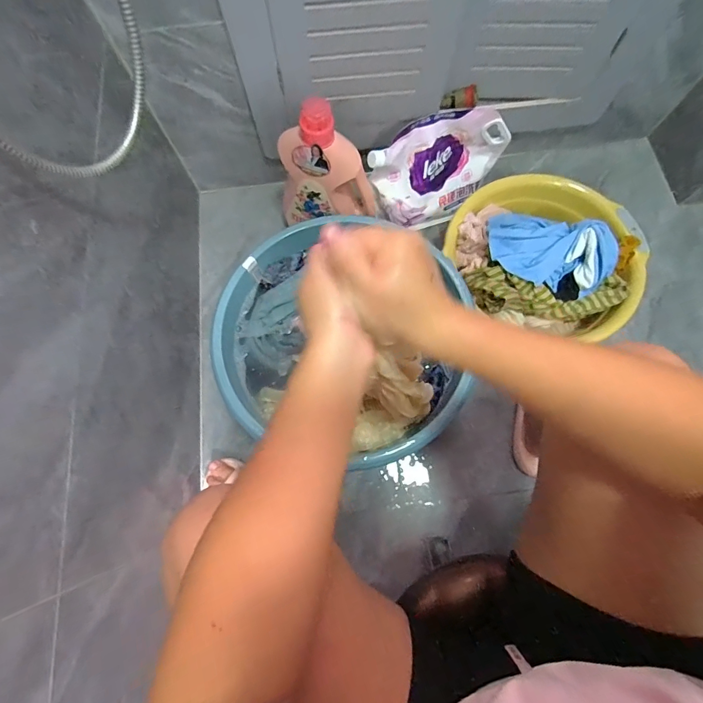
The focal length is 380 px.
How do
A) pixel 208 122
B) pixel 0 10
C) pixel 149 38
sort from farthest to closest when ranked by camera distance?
pixel 208 122
pixel 149 38
pixel 0 10

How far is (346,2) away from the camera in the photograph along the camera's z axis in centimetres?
60.8

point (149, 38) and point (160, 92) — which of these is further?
point (160, 92)

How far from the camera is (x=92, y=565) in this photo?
17.05 inches

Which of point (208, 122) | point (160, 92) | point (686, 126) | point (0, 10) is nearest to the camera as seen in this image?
point (0, 10)

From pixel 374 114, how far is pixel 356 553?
912 mm

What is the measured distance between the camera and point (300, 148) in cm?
66.0

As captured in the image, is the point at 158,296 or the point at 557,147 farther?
the point at 557,147

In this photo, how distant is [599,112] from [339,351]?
0.995 meters

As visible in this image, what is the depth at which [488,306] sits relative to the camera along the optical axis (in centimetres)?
69.8

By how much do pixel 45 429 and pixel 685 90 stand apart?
4.311ft

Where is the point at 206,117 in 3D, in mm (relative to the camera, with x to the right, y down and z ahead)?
(-298, -480, 775)

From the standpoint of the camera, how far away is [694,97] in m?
0.838

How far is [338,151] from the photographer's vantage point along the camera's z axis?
0.671 metres

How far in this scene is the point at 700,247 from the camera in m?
0.880

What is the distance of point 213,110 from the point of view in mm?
760

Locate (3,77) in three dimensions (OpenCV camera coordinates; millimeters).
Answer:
(-362, -285, 393)

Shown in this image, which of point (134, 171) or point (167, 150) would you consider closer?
point (134, 171)

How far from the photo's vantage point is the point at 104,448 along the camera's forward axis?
47.4cm

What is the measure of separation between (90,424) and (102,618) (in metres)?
0.228

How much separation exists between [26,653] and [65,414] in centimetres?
21.8

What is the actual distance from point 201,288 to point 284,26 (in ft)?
1.701

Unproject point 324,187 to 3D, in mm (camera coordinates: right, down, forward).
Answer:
(-52, -310, 714)
